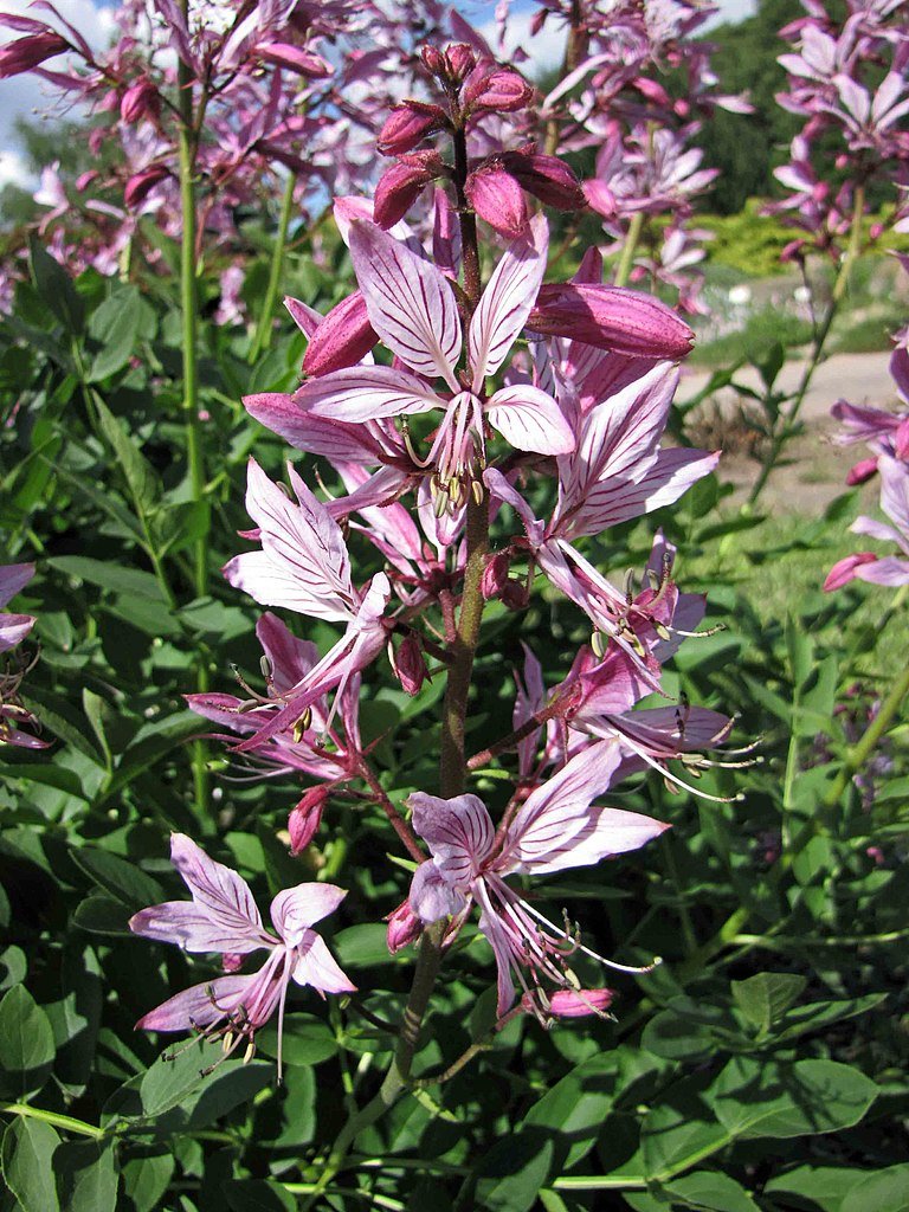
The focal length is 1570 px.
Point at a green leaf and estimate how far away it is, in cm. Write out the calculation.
Position in the image: (790, 1097)
Edges: (709, 1098), (876, 1095)
Size in pixels = √((876 − 709)² + (1098 − 1095)²) = 167 px
Actual size ≈ 2.8 cm
Depth = focal length × actual size / size in pixels = 1570 × 2.8 / 167 = 26.3 cm
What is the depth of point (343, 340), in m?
0.197
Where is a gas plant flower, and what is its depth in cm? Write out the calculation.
Position in the image: (438, 355)
Edges: (360, 219), (484, 464)
Size in pixels = √((484 − 360)² + (464 − 219)²) = 275 px
Actual size ≈ 3.4 cm
Depth = focal length × actual size / size in pixels = 1570 × 3.4 / 275 = 19.4 cm
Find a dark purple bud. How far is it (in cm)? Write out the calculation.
Position in the image: (611, 320)
Edges: (536, 303), (694, 339)
Size in pixels = √((694 − 536)² + (339 − 303)²) = 162 px
Actual size ≈ 2.0 cm
Depth = focal length × actual size / size in pixels = 1570 × 2.0 / 162 = 19.4 cm
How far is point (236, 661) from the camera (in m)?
0.317
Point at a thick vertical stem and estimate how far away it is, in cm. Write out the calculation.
Position in the image: (189, 369)
Edges: (184, 0), (201, 806)
Size in pixels = √((201 − 184)² + (806 − 0)²) = 806 px
Actual size ≈ 16.3 cm
Depth = focal length × actual size / size in pixels = 1570 × 16.3 / 806 = 31.8 cm
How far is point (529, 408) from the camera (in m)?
0.196
